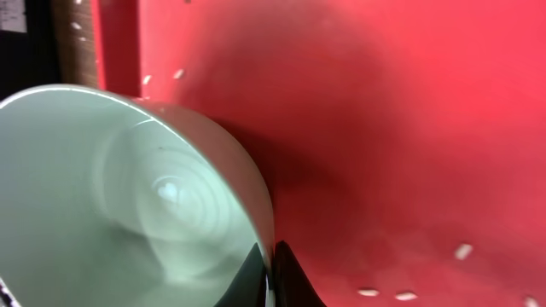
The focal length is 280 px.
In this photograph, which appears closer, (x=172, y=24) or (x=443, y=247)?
(x=443, y=247)

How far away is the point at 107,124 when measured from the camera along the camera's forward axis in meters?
0.113

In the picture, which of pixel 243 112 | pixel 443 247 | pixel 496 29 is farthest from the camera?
pixel 243 112

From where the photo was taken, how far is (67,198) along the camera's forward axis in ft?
0.397

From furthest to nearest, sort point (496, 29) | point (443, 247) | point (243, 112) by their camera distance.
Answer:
point (243, 112) → point (443, 247) → point (496, 29)

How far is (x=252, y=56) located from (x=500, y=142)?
8.3 centimetres

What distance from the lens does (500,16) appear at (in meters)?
0.065

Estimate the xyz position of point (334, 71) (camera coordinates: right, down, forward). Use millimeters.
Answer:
(21, -27, 90)

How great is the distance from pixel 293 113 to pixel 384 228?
0.052 meters

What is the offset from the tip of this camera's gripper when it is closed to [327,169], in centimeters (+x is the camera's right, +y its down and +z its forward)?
(2.1, -2.9, 0.7)

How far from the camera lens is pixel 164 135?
119 mm

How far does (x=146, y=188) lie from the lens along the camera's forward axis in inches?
5.20

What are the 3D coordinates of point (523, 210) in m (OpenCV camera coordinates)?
(0.068, 0.015, 0.074)

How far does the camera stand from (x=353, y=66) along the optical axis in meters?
0.086

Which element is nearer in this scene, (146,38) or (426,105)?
(426,105)

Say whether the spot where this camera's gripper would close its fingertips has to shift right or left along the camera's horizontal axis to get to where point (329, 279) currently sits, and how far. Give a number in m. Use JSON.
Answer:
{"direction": "right", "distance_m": 0.025}

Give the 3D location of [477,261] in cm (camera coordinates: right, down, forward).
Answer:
(6.3, 3.3, 8.4)

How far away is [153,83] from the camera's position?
140 millimetres

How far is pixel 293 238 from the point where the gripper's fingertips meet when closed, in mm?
28

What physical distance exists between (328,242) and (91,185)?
0.109m

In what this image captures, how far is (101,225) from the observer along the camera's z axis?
0.432 ft

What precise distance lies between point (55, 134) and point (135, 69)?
0.051 m

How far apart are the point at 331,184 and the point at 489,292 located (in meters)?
0.058

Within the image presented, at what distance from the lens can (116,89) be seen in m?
0.138

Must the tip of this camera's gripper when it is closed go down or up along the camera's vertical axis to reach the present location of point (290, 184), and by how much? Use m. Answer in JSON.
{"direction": "up", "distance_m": 0.022}

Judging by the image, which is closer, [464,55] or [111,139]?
[464,55]

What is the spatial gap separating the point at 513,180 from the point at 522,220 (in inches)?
0.46
